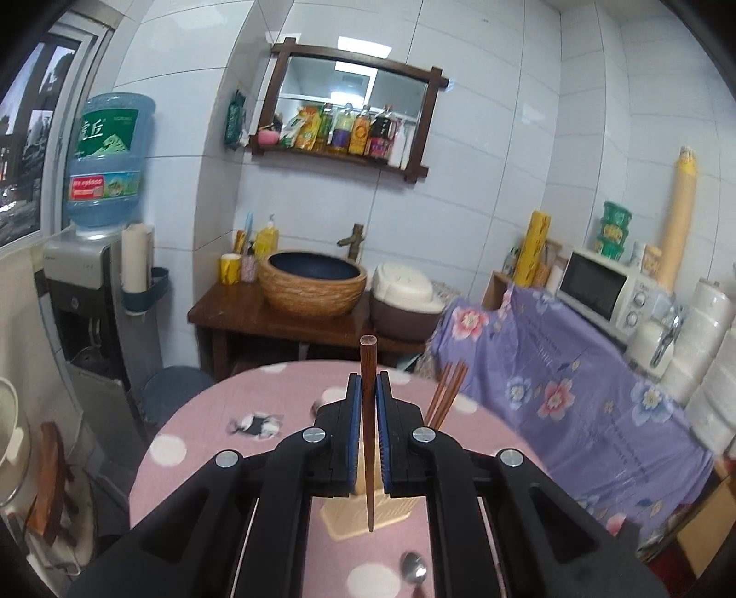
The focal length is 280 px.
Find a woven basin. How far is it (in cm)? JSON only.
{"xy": [313, 290], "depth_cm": 82.9}
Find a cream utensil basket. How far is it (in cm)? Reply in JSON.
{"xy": [350, 520], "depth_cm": 27.5}
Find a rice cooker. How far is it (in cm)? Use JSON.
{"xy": [405, 299], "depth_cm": 82.4}
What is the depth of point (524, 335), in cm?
106.3
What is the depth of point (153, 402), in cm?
68.2
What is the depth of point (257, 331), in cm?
81.6
